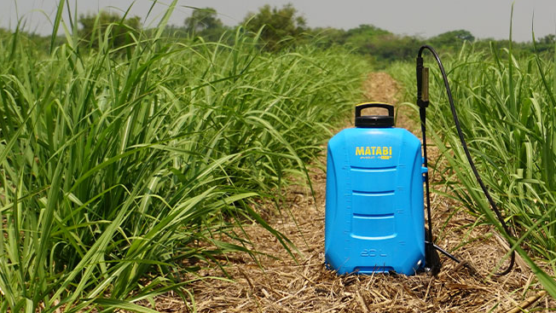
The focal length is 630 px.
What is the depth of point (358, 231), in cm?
199.5
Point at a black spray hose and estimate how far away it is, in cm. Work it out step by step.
Position in the image: (461, 136)
Edges: (419, 50), (495, 274)
Size in pixels = sqrt((495 - 419)^2 + (274 - 50)^2) = 237 px
True size: about 78.2 cm
Distance = focal length * true size / size in pixels = 630 * 78.2 / 237 = 207.9 cm
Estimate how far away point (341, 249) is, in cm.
202.2
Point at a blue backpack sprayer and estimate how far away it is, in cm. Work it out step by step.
Position in the image: (386, 192)
Edges: (376, 272), (424, 45)
Size in pixels = sqrt((424 - 376)^2 + (272 - 45)^2) = 232 px
True size: about 72.9 cm
Distance = focal length * true size / size in pixels = 630 * 72.9 / 232 = 198.0 cm
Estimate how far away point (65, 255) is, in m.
1.799
